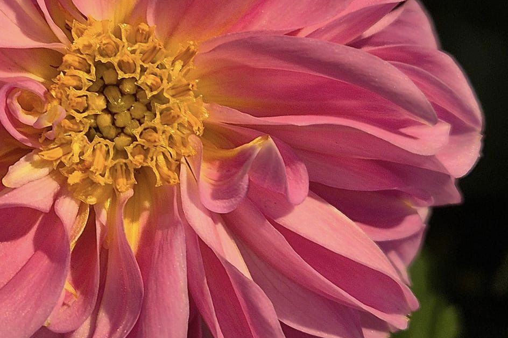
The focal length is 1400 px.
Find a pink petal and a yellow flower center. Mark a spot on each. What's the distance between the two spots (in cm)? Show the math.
Pink petal: at (312, 84), depth ≈ 19.0 cm
Yellow flower center: at (121, 109), depth ≈ 20.4 cm
Gap in the image plane ≈ 2.6 cm
Depth gap = 20.4 - 19.0 = 1.4 cm
Total distance = √(gap in the image plane² + depth gap²) = √(2.6² + 1.4²) = 3.0 cm
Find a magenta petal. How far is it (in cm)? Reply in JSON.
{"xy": [156, 309], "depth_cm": 18.4}
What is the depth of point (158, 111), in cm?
20.4
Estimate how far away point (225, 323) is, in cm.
19.1
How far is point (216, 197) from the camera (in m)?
0.193
